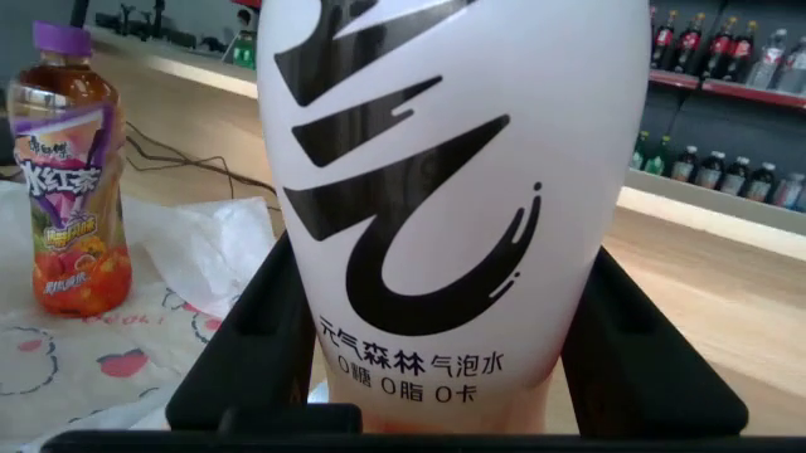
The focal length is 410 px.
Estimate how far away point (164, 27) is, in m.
3.209
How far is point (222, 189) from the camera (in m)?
0.636
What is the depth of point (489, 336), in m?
0.075
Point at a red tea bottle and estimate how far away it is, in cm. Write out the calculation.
Position in the image: (73, 189)
Endpoints: (53, 26), (94, 315)
Apparent size = √((94 − 53)² + (315 − 26)²) = 292 px
True size ≈ 21.6 cm
Depth = focal length × true size / apparent size = 410 × 21.6 / 292 = 30.3 cm
